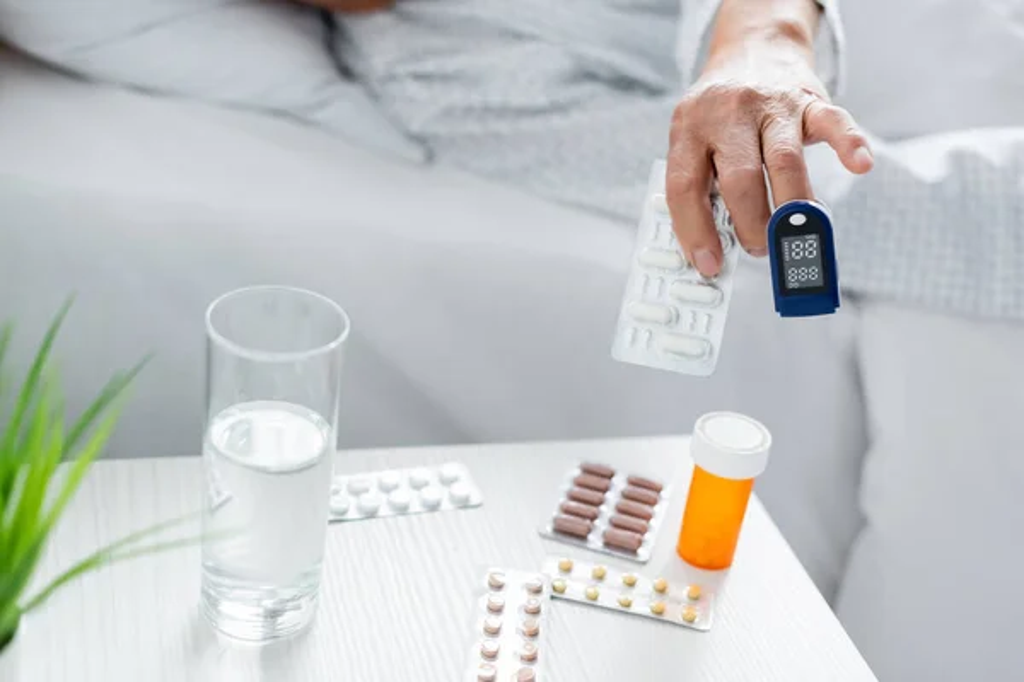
the white bottle cap @ (x=731, y=445) broader than 6 centimetres
no
So which is larger, the glass of water @ (x=270, y=457) or else the orange pill bottle @ (x=721, y=486)?
the glass of water
For a two-finger grasp, how wide is the glass of water @ (x=270, y=457), in cm? No need to be exact. Write numbers in words.
five centimetres
How long is the blister pack of white capsules @ (x=673, y=294) in reality, in cm? No need to be exact. Write numbers in words.
ten centimetres
To pick up the blister pack of white capsules @ (x=673, y=294), how wide is it across, in cm? No need to be exact. Write numbers in words.
five centimetres
